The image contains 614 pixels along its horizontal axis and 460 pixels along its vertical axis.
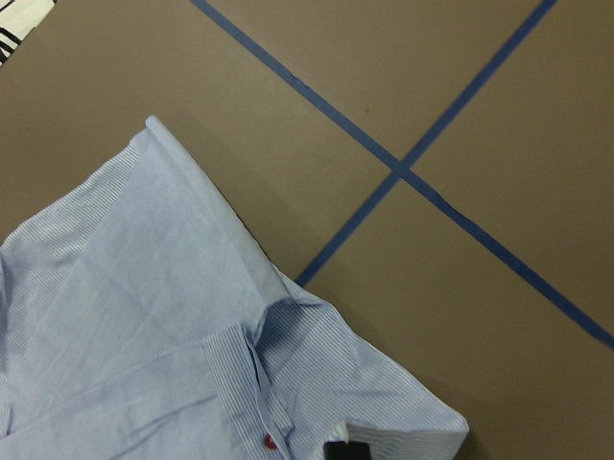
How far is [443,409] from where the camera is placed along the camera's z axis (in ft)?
1.116

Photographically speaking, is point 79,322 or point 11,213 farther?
point 11,213

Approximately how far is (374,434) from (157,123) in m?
0.343

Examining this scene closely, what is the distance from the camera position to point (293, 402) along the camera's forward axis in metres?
0.365

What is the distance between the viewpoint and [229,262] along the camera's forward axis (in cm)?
36.6

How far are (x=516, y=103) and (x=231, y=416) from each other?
13.62 inches

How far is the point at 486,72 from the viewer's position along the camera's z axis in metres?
0.375

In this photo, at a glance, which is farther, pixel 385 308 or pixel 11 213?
pixel 11 213

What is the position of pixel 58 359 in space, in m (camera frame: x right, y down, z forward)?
(-0.233, 0.123, 0.413)

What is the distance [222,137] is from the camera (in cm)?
41.5

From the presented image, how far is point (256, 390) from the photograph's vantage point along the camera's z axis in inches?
14.10

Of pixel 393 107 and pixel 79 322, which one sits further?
pixel 79 322

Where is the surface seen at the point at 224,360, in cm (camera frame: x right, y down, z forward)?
(-6.9, 10.9, 36.5)

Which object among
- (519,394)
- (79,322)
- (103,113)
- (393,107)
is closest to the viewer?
(519,394)

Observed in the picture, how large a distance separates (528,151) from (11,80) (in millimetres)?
521

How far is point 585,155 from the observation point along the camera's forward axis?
0.349 metres

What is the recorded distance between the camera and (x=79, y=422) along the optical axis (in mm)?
398

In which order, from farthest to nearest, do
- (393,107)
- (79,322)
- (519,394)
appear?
(79,322) → (393,107) → (519,394)

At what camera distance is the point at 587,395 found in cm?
32.4

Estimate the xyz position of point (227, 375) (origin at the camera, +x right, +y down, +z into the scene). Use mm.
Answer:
(-66, 120, 363)

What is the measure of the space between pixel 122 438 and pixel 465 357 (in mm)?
300

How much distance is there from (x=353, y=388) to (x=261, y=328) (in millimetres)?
89

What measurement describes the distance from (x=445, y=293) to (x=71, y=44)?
450mm
